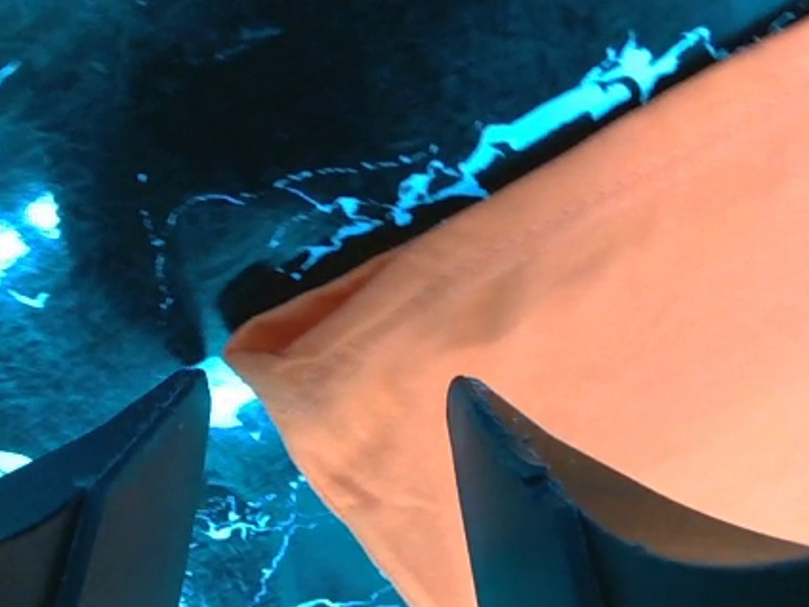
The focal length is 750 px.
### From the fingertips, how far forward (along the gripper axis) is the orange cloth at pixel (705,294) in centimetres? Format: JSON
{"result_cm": 3.0}

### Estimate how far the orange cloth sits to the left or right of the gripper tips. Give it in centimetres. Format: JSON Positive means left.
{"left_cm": -8.6}

